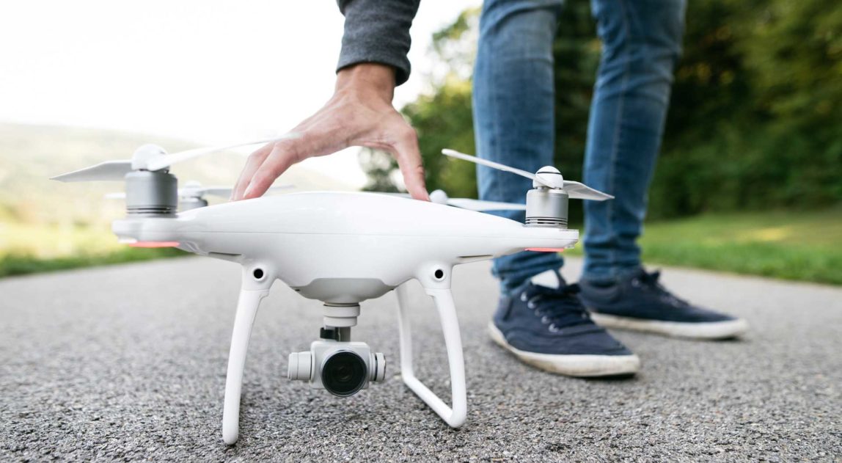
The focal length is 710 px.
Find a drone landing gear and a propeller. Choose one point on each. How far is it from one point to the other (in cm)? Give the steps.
Drone landing gear: pixel (240, 347), depth ≈ 46.7 cm
Propeller: pixel (149, 161), depth ≈ 42.9 cm
Gap across the image ≈ 12.7 cm
Depth gap = 46.7 - 42.9 = 3.8 cm
Straight-line distance = √(gap across the image² + depth gap²) = √(12.7² + 3.8²) = 13.3 cm
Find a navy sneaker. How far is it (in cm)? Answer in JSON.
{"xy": [653, 309], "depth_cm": 89.2}
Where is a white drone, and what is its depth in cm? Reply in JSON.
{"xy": [339, 261], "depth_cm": 47.9}
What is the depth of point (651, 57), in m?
0.881
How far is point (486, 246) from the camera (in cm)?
49.8
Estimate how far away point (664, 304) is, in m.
0.892
